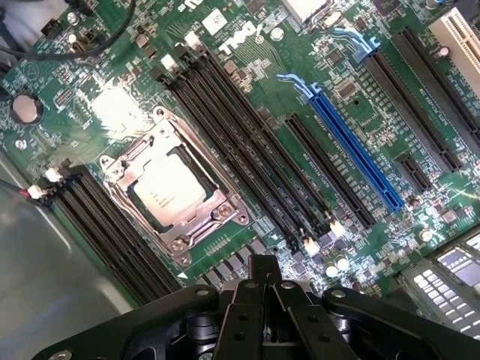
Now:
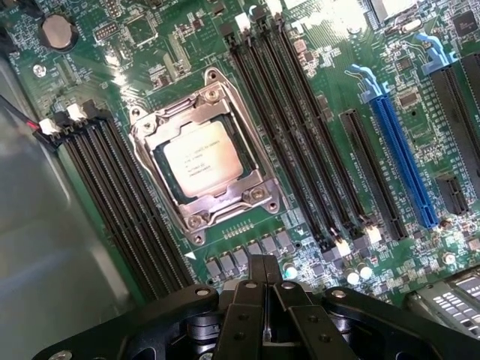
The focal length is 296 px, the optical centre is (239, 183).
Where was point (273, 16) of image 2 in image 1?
[195, 49]
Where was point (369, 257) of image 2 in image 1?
[345, 248]
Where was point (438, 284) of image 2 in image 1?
[421, 262]
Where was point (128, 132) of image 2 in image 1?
[103, 179]
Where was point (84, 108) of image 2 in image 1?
[59, 170]
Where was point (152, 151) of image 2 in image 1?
[125, 192]
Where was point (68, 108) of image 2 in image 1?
[46, 173]
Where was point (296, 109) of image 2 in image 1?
[240, 126]
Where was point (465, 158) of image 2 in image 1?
[418, 134]
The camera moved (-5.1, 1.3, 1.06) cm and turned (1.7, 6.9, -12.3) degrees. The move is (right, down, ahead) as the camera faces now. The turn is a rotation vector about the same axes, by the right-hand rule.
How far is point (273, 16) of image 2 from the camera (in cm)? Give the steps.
Same point in image 1: (195, 49)
Lens distortion: small
Corrected for the turn = (195, 49) rotated by (-1.7, -6.9, 12.3) degrees = (188, 47)
Shift in x = 188 - 273 = -85 px
Pixels from centre = 188 - 239 = -51 px
Depth = (focal length · move right - pixels from centre · move ahead) / shift = (296 · (-5.1) - (-51) · 1.06) / (-85) = (-1509.6 - (-54.06)) / (-85) = -1455.54 / (-85) = 17.1 cm
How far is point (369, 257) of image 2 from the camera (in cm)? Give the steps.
Same point in image 1: (345, 248)
Lens distortion: small
Corrected for the turn = (345, 248) rotated by (-1.7, -6.9, 12.3) degrees = (291, 272)
Shift in x = 291 - 369 = -78 px
Pixels from centre = 291 - 239 = 52 px
Depth = (focal length · move right - pixels from centre · move ahead) / shift = (296 · (-5.1) - 52 · 1.06) / (-78) = (-1509.6 - 55.12) / (-78) = -1564.72 / (-78) = 20.1 cm
